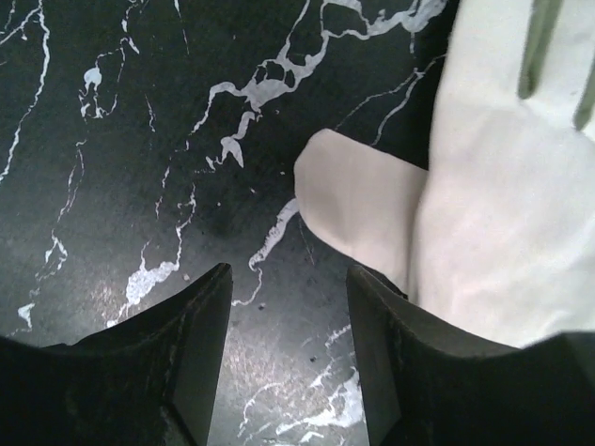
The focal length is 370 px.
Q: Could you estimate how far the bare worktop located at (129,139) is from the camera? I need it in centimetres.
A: Roughly 14.4 centimetres from the viewpoint.
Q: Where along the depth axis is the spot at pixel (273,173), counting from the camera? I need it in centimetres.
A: The spot at pixel (273,173) sits about 15.7 centimetres away.
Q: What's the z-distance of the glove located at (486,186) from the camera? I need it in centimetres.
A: I'd say 16.1 centimetres.
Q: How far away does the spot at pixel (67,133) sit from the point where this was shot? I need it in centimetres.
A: 14.0 centimetres from the camera.
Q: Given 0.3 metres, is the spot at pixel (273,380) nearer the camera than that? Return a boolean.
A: true
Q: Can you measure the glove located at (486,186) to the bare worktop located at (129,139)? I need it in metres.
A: Around 0.151 metres.
